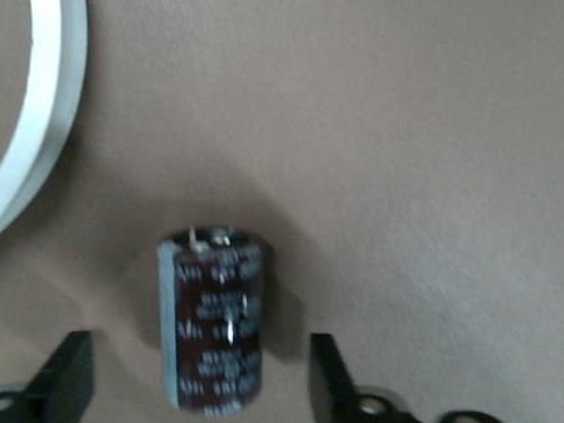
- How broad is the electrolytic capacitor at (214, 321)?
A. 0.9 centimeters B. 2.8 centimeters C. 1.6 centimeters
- B. 2.8 centimeters
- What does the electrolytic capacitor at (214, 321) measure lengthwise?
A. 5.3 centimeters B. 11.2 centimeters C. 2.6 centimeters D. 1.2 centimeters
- A. 5.3 centimeters
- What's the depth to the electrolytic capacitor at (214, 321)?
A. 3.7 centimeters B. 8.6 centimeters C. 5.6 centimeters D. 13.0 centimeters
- D. 13.0 centimeters
